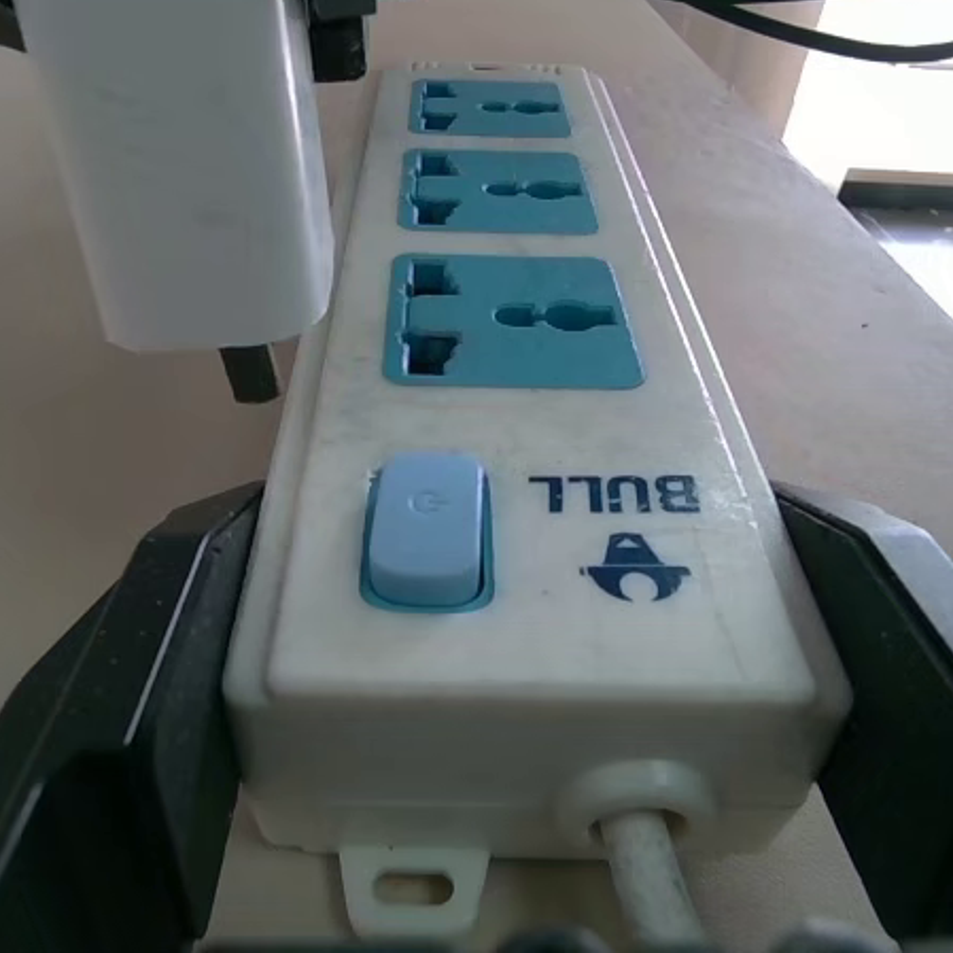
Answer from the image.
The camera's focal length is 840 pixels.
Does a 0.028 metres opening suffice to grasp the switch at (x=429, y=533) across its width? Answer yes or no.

Yes

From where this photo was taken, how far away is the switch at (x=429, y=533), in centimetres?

8.1 centimetres

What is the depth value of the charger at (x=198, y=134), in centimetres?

7.5 centimetres

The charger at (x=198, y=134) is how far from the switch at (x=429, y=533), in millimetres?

43 millimetres

